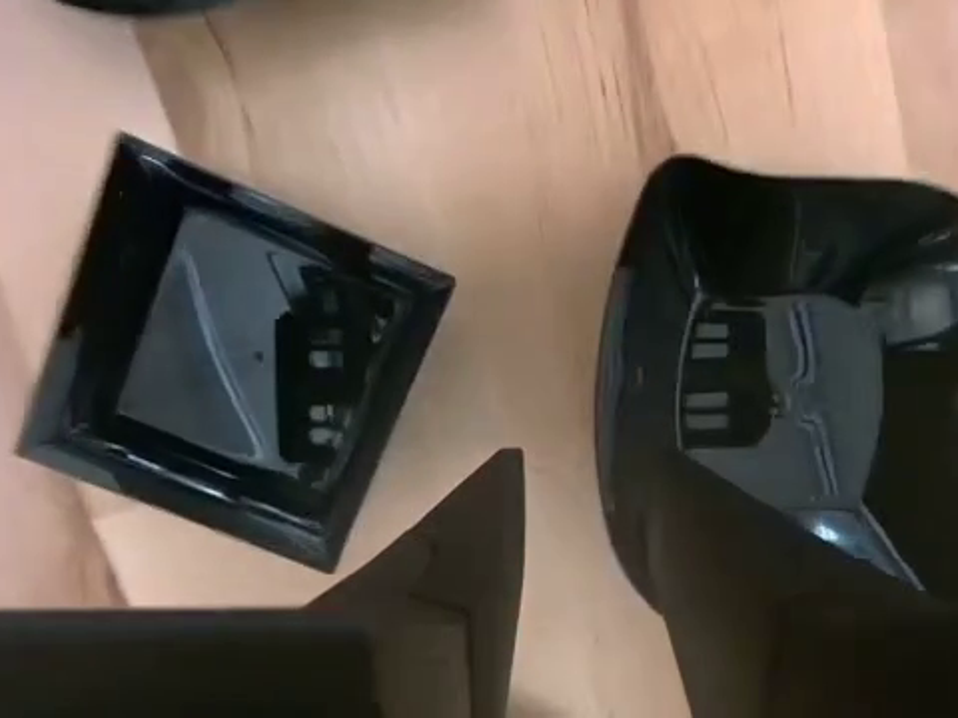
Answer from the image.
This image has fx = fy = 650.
How far must the end effector move forward until its tips are level with the rounded plate near [825, 379] in centimeters? A rough figure will do.
Answer:
Roughly 2 centimeters.
How far are the fingers' ends from the square plate near [238, 379] in centimeters? A rough figure will do.
Answer:
7 centimeters.
pointing at the rounded plate near [825, 379]: required horizontal and vertical move
Use centimeters. A rough figure will do.
Answer:
Needs 5 centimeters to the right and 1 centimeter up to point at the rounded plate near [825, 379].
